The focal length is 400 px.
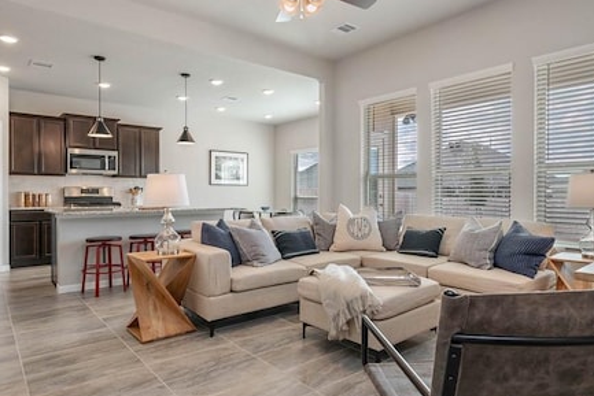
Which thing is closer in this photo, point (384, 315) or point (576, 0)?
point (384, 315)

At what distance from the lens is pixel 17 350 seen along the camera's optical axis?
294 cm

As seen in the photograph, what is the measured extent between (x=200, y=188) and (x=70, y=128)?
9.38 ft

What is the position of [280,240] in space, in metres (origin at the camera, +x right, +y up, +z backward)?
(-0.18, -0.46, -4.22)

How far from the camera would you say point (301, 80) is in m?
6.23

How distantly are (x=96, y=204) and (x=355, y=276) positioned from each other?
624 cm

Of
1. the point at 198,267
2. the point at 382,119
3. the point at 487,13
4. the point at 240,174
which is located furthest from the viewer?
the point at 240,174

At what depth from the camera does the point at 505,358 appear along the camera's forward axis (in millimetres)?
941

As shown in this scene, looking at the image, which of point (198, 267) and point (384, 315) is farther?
point (198, 267)

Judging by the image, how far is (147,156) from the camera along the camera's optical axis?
7.97m

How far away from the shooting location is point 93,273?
4.78 m

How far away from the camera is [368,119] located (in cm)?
570

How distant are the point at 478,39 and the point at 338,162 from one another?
2.49 metres

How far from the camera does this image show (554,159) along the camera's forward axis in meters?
3.85

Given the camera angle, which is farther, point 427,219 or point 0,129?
point 0,129

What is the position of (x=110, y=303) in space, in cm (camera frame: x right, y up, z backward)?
(-200, -113, -421)

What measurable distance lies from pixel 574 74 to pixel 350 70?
2.93 metres

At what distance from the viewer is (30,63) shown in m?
5.48

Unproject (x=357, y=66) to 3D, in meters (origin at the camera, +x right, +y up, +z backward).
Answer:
(0.88, 1.92, -5.80)

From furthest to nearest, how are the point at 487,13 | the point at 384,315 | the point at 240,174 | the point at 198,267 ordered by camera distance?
the point at 240,174 → the point at 487,13 → the point at 198,267 → the point at 384,315

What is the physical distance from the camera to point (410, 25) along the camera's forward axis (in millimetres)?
4814

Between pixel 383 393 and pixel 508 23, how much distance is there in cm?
421

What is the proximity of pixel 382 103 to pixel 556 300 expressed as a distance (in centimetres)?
489
